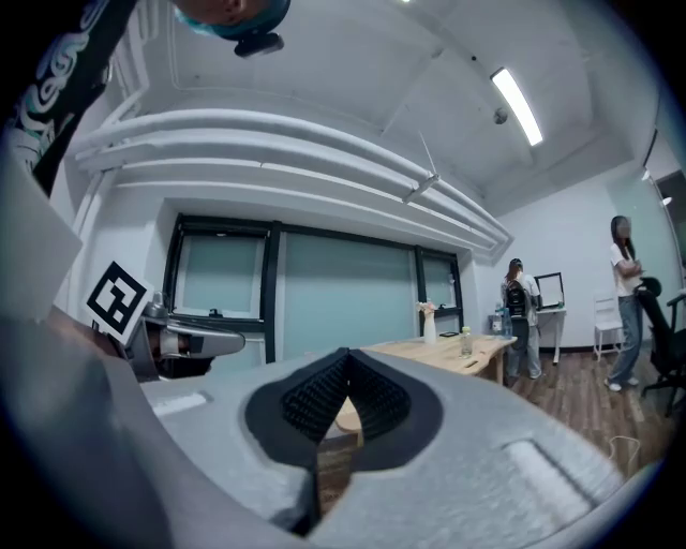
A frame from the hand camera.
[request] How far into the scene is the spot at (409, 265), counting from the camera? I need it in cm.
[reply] 202.6 cm
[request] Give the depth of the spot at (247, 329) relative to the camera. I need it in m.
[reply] 1.156 m
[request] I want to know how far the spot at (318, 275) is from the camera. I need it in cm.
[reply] 154.9 cm
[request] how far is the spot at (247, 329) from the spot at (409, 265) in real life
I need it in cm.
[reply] 192.8 cm
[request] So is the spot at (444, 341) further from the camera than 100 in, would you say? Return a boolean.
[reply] false
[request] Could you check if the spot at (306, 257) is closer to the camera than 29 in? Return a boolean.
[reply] false
